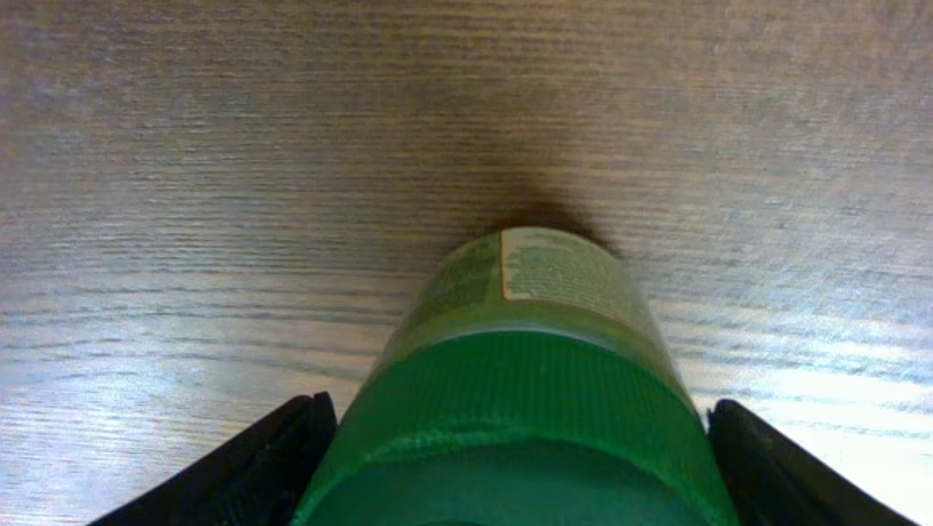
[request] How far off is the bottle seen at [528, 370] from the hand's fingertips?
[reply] About 1.0 inches straight-line.
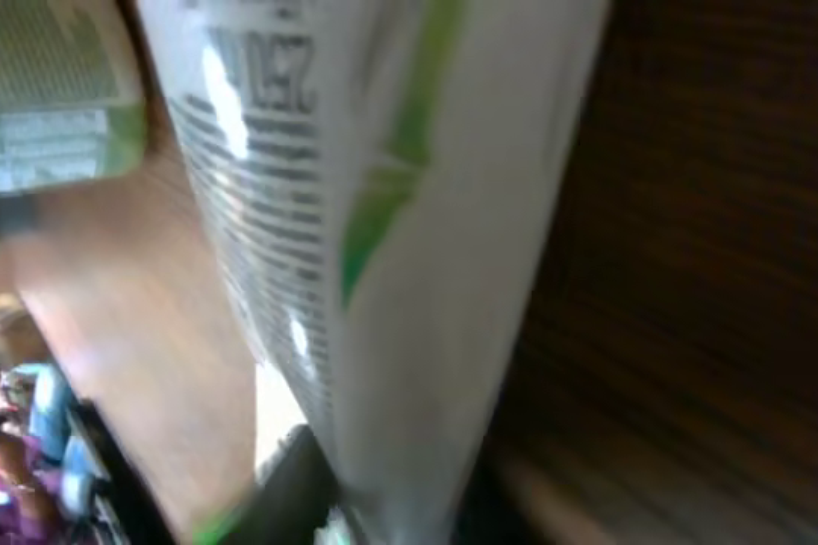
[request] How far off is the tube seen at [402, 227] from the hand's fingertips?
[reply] About 2.0 inches straight-line.
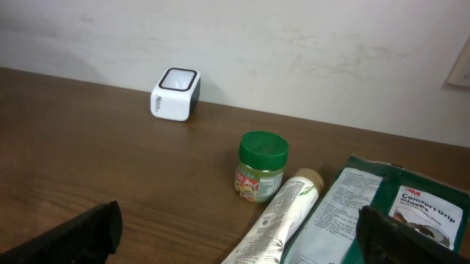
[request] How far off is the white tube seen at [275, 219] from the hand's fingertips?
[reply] About 7.6 inches straight-line.
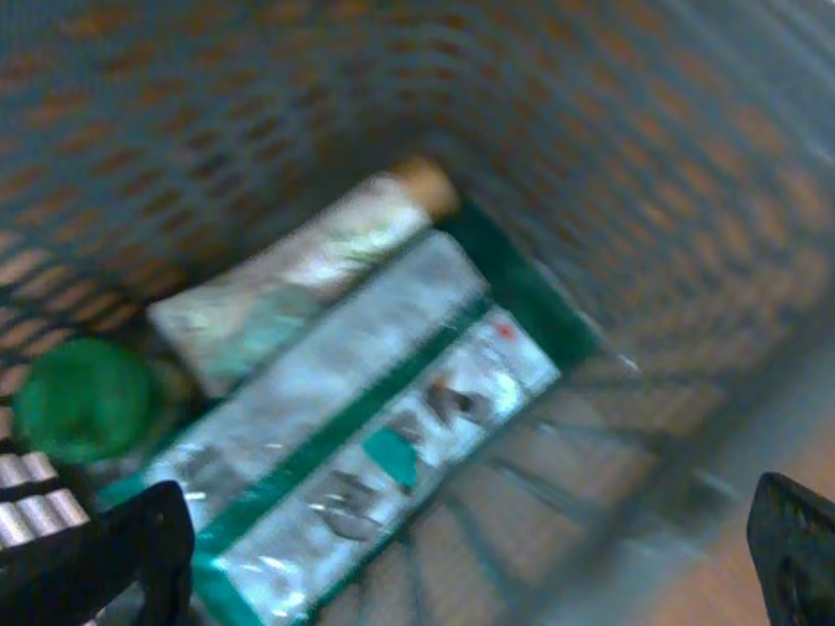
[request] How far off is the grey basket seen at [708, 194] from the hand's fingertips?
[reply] About 9.3 inches straight-line.
